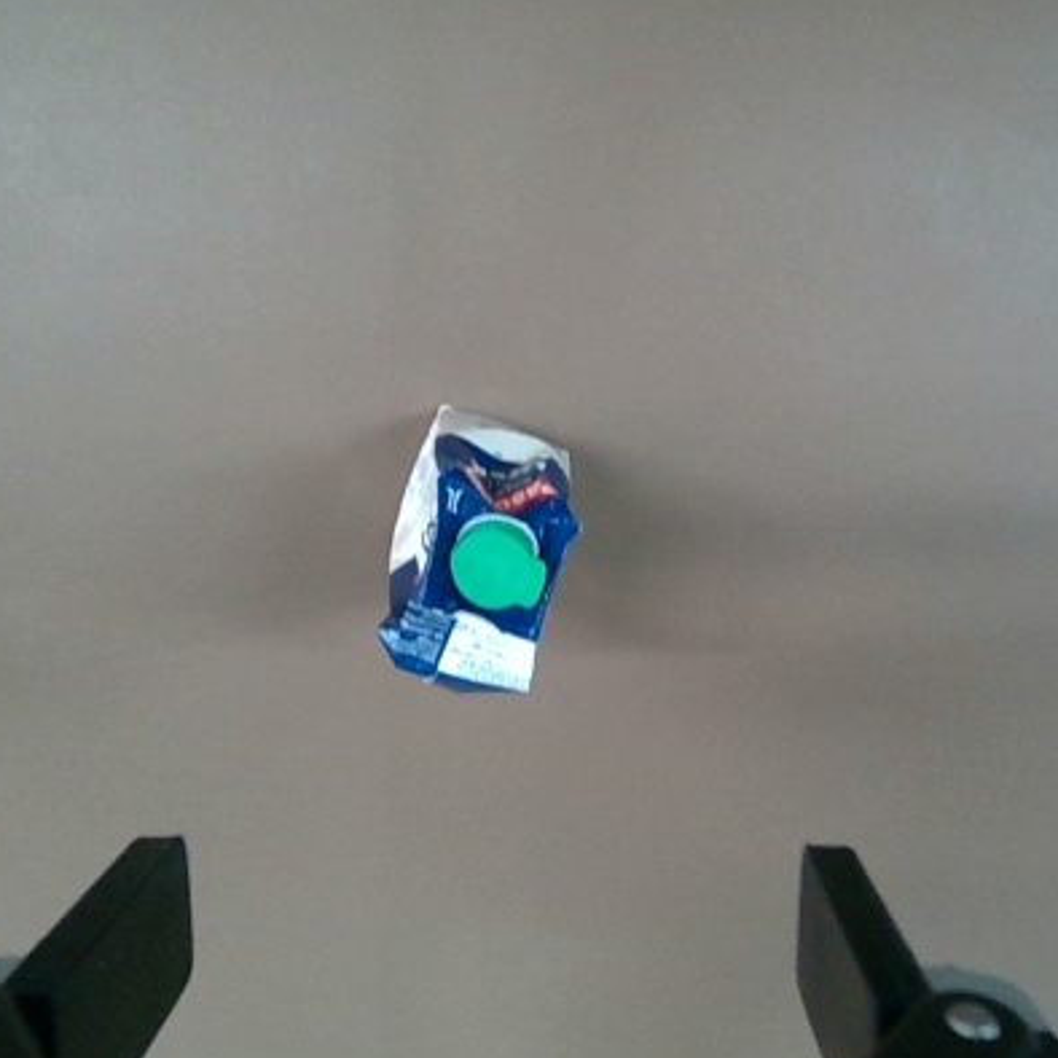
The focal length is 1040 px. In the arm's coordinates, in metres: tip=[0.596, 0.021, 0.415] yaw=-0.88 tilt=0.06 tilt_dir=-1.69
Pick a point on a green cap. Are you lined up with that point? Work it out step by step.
Green cap: pixel (498, 567)
Spot straight below the gripper: (515, 563)
Offset right in the picture ≈ -0.006 m
Offset up in the picture ≈ -0.001 m
Picture right, in the arm's axes = (cos(yaw), sin(yaw)) = (cos(-0.88), sin(-0.88)) = (0.637, -0.771)
Picture up, in the arm's axes = (-sin(yaw), cos(yaw)) = (0.771, 0.637)
Move = offset right · picture right + offset up · picture up = -0.006 · (0.637, -0.771) + (-0.001) · (0.771, 0.637) = (-0.005, 0.004) m
Target = tip + move = (0.596, 0.021) + (-0.005, 0.004) = (0.591, 0.025) m
Distance to move = √((-0.005)² + 0.004²) = 0.006 m
Lined up (within 0.02 m)? 0.006 < 0.02, so yes
